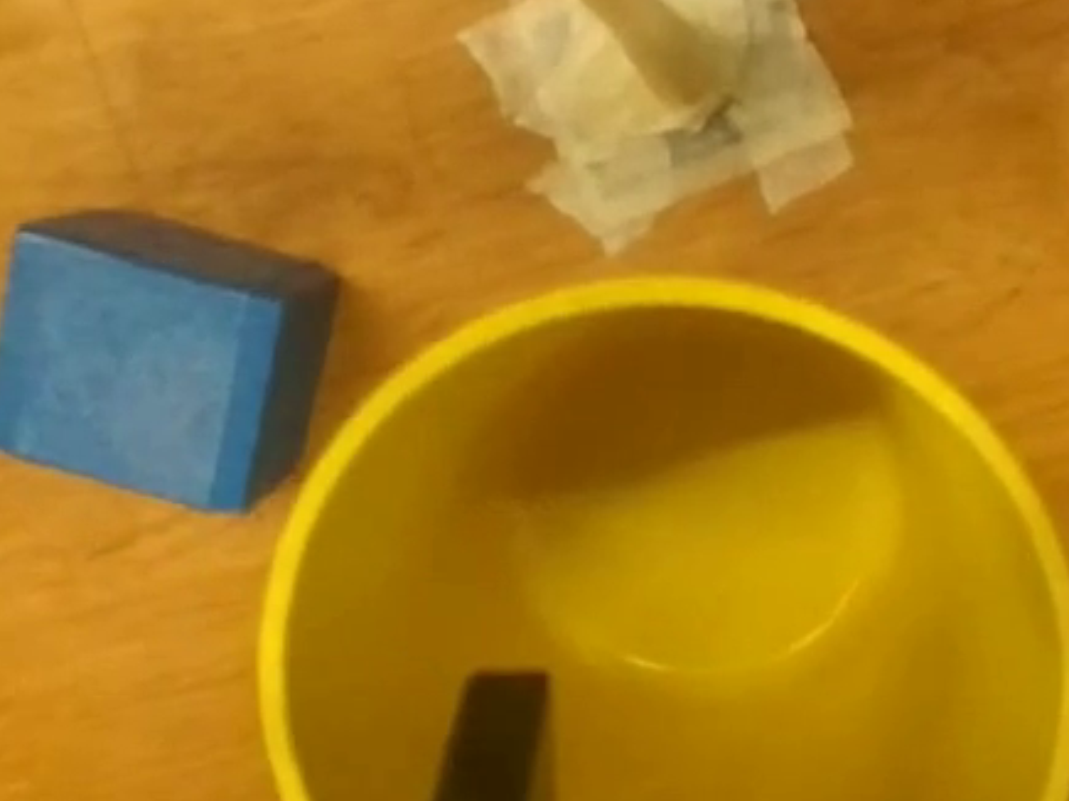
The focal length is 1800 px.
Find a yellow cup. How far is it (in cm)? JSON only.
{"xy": [667, 497], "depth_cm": 25.0}
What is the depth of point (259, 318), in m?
0.218
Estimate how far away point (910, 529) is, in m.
0.241
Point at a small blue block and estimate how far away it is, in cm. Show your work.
Location: (163, 325)
Opposite edges: (120, 484), (190, 228)
Apparent span = √((190 - 120)² + (484 - 228)²) = 265 px
Real span ≈ 3.4 cm
Depth = focal length · real span / apparent span = 1800 · 3.4 / 265 = 23.1 cm
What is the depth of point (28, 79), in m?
0.242
